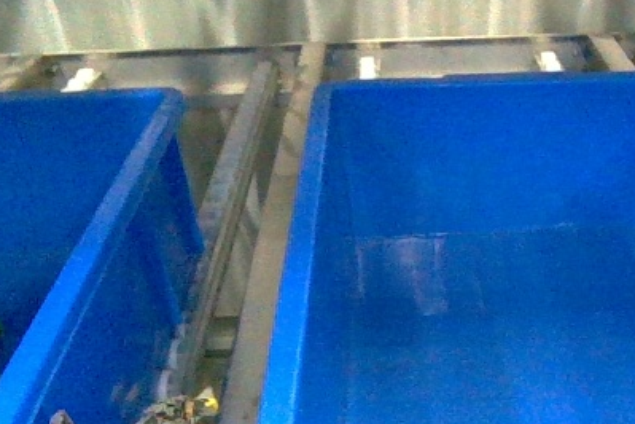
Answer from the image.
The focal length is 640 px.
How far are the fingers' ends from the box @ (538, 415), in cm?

43.2 centimetres

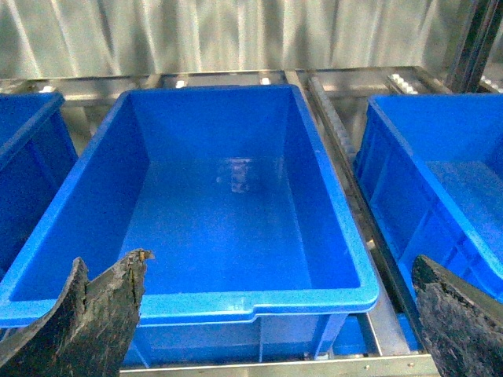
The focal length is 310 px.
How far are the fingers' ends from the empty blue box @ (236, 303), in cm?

18.8 centimetres

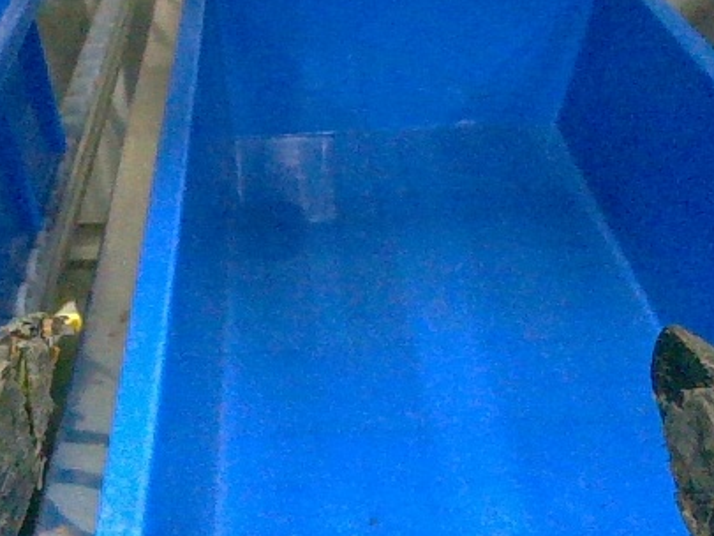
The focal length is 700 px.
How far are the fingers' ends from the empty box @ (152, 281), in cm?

25.4 centimetres

